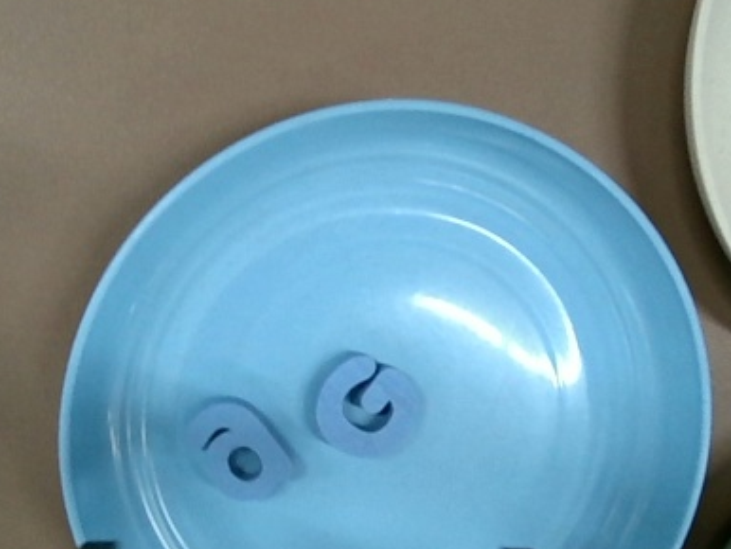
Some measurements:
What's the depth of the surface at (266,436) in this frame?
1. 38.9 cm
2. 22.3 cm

2.

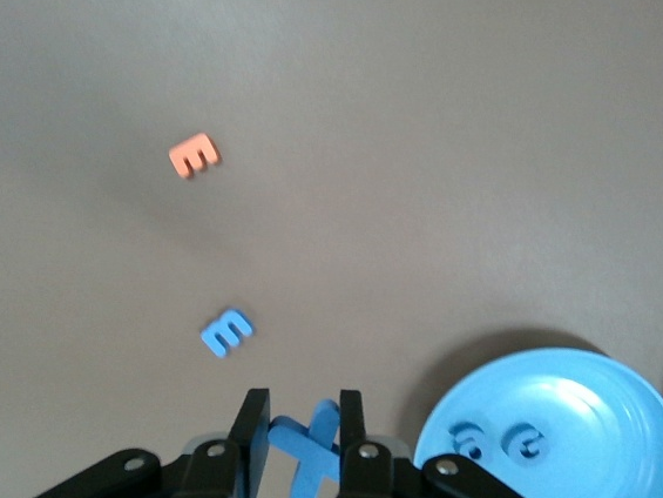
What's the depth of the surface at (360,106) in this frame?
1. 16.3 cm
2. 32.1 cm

2.

